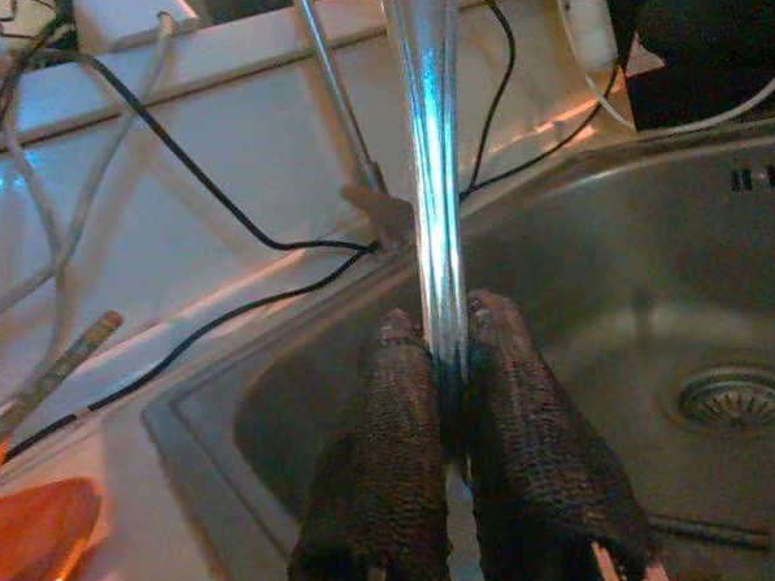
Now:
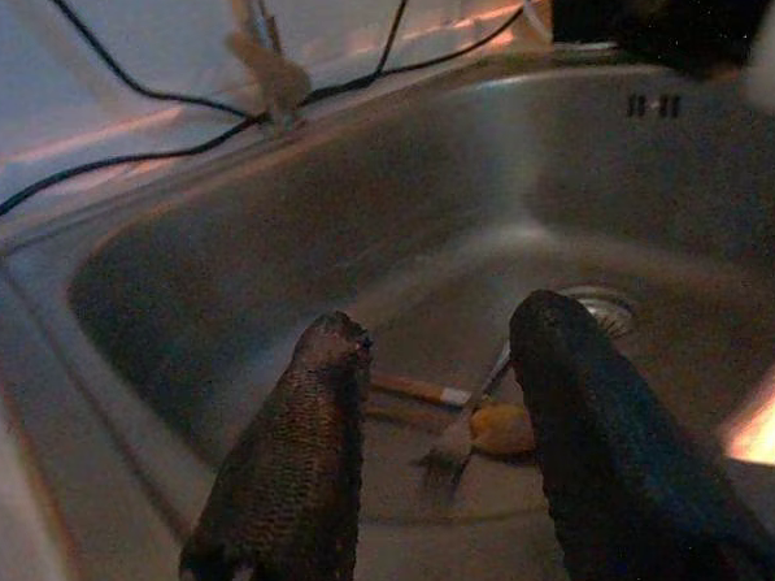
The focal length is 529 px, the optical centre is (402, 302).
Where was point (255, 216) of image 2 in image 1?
hidden
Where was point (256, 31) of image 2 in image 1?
[364, 178]
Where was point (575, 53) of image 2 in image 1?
[664, 138]
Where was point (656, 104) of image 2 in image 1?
[763, 175]
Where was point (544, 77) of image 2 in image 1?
[635, 166]
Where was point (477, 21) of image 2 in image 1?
[557, 123]
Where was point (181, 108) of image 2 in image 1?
[304, 251]
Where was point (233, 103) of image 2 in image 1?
[346, 238]
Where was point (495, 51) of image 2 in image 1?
[580, 148]
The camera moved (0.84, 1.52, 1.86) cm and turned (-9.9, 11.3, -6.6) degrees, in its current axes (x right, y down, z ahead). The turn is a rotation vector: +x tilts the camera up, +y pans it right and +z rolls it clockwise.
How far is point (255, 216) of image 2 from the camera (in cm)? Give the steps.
Same point in image 1: hidden, so can't triangulate
Depth ≈ 41.5 cm
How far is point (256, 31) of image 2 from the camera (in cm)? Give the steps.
Same point in image 1: (364, 178)
Lens distortion: small
Corrected for the turn = (364, 178) rotated by (9.9, -11.3, 6.6) degrees = (272, 60)
Shift in y = 60 − 31 = 29 px
Pixels from centre = 60 − 302 = -242 px
Depth = (focal length × move down − pixels from centre × move ahead) / shift = (529 × 1.52 − (-242) × 1.86) / 29 = (804.08 − (-450.12)) / 29 = 1254.2 / 29 = 43.2 cm
